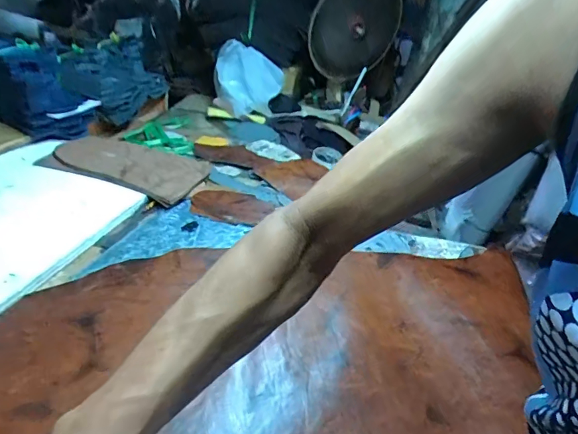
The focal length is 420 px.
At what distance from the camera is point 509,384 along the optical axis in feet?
1.589

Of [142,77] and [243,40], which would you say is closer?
[142,77]

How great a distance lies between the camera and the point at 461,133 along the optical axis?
0.859ft

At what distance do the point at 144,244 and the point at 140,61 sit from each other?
2.763ft

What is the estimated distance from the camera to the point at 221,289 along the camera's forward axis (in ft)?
1.044

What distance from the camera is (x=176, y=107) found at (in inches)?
55.17

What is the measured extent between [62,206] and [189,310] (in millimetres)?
513

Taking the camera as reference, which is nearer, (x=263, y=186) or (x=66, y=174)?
(x=66, y=174)

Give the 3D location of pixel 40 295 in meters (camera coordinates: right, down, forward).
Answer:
(-0.329, 0.104, 0.552)

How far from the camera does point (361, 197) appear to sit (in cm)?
30.2

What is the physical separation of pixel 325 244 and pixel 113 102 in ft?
3.071

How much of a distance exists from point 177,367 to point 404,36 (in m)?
1.617

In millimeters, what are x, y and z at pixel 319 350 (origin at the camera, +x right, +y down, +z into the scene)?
(39, 166, 522)

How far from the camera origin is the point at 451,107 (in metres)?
0.260

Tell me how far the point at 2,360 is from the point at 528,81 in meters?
0.549

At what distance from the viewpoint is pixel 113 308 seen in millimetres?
541

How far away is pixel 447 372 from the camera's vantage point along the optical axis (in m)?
0.504

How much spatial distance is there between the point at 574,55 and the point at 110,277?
0.575 metres

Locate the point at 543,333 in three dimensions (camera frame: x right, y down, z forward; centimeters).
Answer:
(16.6, 7.6, 27.1)

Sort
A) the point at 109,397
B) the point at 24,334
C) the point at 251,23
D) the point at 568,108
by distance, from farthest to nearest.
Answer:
the point at 251,23, the point at 24,334, the point at 109,397, the point at 568,108

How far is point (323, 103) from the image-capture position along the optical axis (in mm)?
1595

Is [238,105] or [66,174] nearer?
[66,174]

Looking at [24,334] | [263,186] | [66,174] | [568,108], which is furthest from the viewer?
[263,186]
